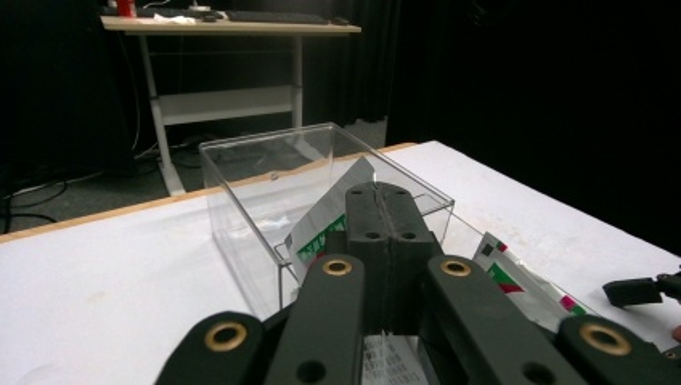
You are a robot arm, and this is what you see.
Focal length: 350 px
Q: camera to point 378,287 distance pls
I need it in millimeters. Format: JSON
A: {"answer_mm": 83}
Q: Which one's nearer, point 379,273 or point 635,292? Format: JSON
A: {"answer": "point 379,273"}
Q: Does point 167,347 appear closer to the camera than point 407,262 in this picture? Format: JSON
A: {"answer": false}
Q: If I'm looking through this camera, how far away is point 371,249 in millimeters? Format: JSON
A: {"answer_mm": 82}
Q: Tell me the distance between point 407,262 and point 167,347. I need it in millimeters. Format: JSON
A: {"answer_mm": 315}
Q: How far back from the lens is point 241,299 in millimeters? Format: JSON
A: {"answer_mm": 405}
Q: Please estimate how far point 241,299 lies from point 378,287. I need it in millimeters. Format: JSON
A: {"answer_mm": 359}
